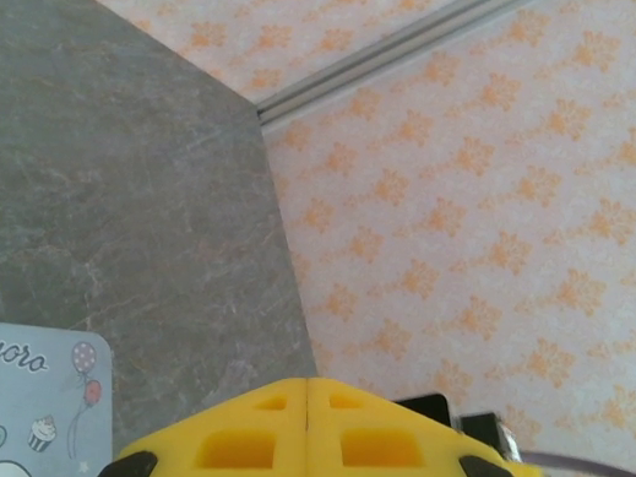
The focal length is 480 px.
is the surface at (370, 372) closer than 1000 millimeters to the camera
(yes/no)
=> Yes
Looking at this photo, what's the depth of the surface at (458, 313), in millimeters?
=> Roughly 659 millimeters
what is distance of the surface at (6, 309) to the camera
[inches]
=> Roughly 12.1 inches
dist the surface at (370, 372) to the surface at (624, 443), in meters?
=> Roughly 0.308 meters
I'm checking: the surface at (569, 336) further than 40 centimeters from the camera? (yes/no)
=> Yes
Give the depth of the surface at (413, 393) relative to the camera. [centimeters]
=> Roughly 67.2 centimeters
